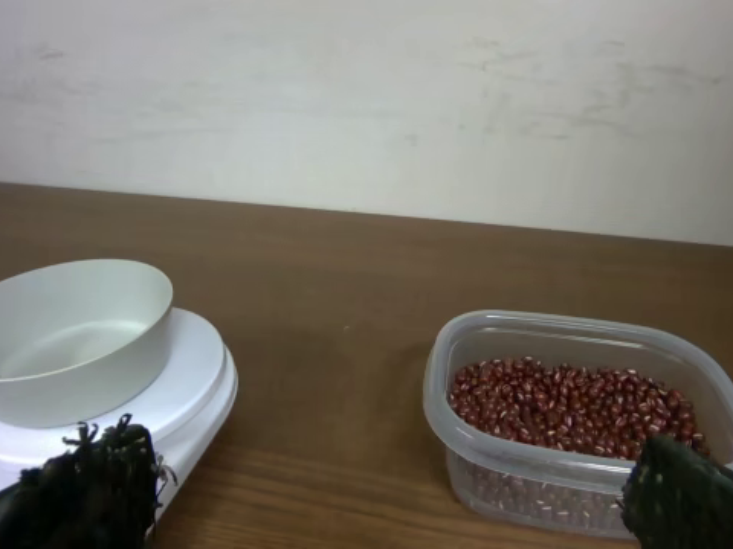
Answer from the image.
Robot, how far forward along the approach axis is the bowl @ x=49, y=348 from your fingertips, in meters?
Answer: 0.194 m
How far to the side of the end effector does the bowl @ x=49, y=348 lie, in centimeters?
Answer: 22.7 cm to the left
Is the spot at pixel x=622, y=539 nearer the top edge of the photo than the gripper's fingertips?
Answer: no
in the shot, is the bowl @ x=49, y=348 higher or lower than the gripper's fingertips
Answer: higher
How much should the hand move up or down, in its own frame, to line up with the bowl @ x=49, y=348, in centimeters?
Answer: 10.4 cm down
